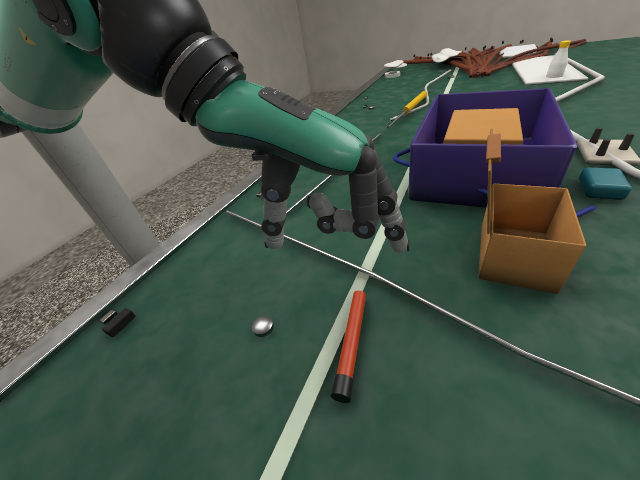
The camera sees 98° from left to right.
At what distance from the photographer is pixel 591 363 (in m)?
0.318

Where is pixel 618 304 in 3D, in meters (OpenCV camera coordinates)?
(0.391, 0.085, 0.367)

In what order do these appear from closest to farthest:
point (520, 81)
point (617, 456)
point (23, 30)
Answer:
point (23, 30) → point (617, 456) → point (520, 81)

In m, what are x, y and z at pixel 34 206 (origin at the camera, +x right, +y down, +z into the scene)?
(-2.080, -0.244, 2.038)

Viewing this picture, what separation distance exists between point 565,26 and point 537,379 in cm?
487.3

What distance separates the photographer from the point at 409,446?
28.5 centimetres

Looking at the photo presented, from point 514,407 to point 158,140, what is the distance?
10.761 ft

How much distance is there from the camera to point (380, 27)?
4112 millimetres

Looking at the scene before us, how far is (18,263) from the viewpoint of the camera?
2010mm

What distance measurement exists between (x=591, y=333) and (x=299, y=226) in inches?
19.25

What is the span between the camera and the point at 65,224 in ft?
7.275

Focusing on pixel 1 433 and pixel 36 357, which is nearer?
pixel 1 433

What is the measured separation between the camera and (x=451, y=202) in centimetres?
58.6

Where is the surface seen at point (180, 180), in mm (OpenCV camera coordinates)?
(-1434, -612, 2875)

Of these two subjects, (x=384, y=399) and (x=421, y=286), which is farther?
(x=421, y=286)

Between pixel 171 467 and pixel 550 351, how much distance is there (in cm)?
45.2

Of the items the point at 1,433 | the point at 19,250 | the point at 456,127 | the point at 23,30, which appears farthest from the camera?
the point at 19,250

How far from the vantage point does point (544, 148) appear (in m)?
0.459

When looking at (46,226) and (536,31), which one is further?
(536,31)

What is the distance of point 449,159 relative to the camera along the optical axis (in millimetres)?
533

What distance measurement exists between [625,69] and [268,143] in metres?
1.640

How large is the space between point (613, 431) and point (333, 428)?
0.892 feet

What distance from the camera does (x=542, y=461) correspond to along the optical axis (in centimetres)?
26.1
